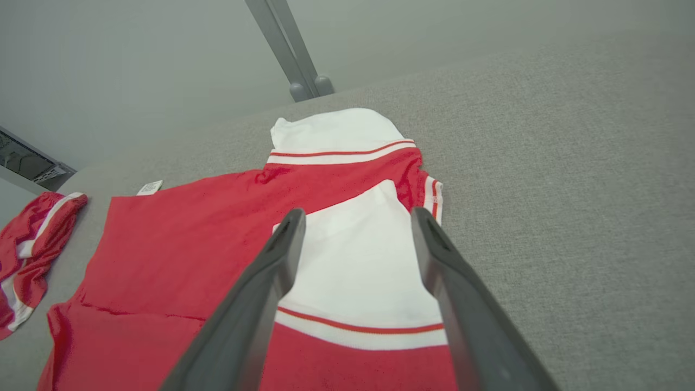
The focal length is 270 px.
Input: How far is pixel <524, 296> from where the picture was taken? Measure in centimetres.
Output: approximately 18 centimetres
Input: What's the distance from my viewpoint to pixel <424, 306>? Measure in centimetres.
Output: approximately 18 centimetres
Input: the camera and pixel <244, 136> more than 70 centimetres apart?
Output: no
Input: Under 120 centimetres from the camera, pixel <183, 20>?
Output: yes
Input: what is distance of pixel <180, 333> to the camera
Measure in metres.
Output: approximately 0.23 metres
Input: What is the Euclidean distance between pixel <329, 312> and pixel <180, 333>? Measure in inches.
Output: approximately 6 inches
